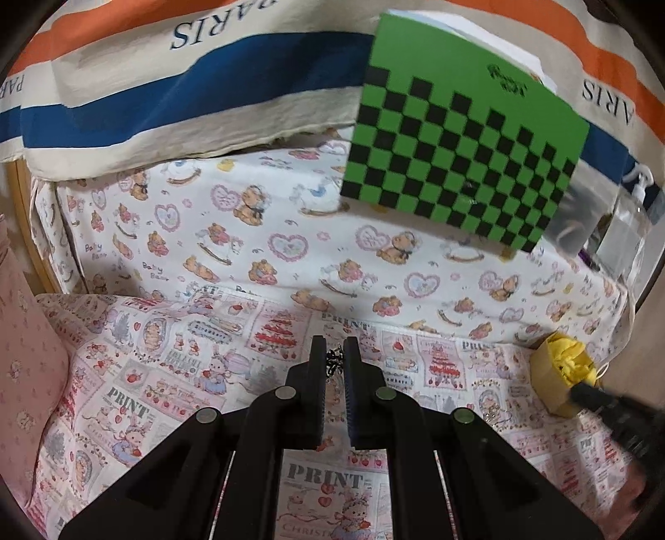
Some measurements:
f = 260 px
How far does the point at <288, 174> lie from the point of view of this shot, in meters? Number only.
0.191
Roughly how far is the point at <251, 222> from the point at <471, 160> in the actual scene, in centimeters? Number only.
18.3
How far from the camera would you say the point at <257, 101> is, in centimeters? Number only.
17.1
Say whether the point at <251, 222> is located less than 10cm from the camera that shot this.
No.
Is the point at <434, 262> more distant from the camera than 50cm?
No.
